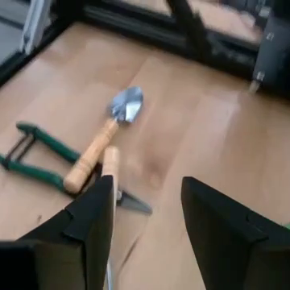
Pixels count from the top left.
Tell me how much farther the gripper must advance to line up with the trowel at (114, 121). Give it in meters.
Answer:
0.182 meters
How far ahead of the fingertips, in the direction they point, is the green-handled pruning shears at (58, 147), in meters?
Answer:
0.155 meters
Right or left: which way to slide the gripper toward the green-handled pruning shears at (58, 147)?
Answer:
left
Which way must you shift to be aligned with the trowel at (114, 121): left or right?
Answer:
left
